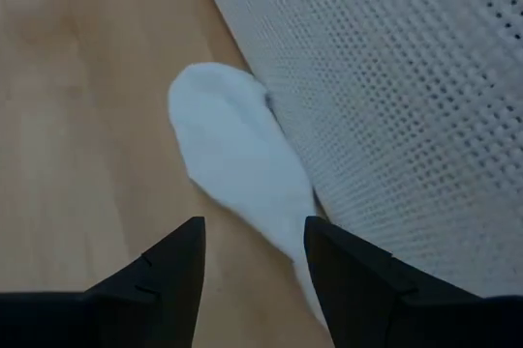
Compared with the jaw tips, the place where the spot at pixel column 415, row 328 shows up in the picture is lower.
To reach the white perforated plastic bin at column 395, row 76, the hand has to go right.
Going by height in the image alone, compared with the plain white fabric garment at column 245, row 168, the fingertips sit lower.
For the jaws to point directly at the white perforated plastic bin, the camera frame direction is up.
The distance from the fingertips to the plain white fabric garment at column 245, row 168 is 7.8 cm.
